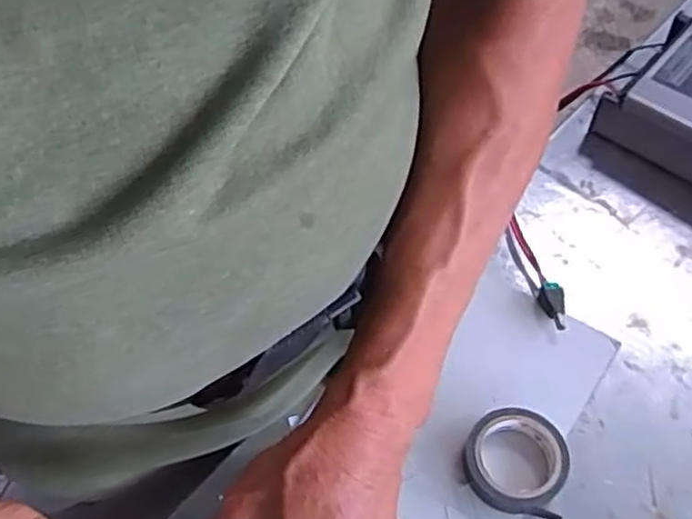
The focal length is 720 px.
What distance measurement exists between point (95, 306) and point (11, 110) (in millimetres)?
70

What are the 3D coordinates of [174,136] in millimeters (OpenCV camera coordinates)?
(-58, -40, 239)

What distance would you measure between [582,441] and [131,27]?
350mm

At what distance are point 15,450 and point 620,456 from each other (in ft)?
1.183

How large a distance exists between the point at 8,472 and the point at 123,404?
19.5 cm

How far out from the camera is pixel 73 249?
0.742 feet

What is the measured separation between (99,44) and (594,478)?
360 millimetres

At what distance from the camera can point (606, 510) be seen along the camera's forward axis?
1.374 ft

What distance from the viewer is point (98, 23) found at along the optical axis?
22.4cm

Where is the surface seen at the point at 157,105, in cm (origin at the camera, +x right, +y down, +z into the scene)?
(-6.2, -5.0, 23.6)

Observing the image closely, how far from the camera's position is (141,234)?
0.744 feet

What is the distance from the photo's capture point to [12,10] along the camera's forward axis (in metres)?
0.209

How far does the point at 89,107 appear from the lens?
23.0 cm

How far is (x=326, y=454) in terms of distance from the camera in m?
0.307

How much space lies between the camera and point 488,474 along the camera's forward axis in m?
0.409

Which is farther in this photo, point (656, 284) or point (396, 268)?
point (656, 284)

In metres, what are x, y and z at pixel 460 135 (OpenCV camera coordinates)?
(0.051, -0.055, 0.334)

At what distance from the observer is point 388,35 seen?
29.6cm

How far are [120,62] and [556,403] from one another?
13.22 inches
